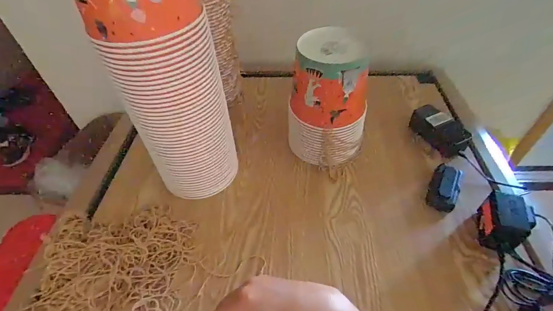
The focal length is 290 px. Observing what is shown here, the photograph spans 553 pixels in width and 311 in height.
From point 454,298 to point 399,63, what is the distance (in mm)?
681

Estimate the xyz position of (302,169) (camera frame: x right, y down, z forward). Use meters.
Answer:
(0.058, 0.032, 0.647)

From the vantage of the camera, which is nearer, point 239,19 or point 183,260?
point 183,260

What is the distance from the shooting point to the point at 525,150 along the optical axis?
1311 millimetres

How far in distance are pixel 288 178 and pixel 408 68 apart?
0.541 metres

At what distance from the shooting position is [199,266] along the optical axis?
509mm

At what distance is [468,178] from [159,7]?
24.26 inches

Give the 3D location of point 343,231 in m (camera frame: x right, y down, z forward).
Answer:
(0.123, 0.141, 0.547)

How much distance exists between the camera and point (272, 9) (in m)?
0.869

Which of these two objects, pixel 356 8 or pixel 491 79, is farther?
pixel 491 79

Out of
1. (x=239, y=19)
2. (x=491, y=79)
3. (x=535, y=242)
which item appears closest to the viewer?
(x=535, y=242)

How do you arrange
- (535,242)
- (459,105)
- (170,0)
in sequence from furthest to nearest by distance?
(459,105) → (535,242) → (170,0)

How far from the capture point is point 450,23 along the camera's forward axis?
792 millimetres

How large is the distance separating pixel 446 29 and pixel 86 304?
1004 mm

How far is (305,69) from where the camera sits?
1.755 ft

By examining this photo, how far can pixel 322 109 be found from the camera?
1.789ft

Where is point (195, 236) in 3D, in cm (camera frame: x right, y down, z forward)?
(-14.9, 15.0, 54.4)

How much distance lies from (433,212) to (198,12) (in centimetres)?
53.6

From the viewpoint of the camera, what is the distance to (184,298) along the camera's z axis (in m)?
0.474

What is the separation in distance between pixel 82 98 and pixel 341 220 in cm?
77.4

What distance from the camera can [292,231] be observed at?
0.552 m

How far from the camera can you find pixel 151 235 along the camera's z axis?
0.526 metres

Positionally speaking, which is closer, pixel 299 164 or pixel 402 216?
pixel 402 216
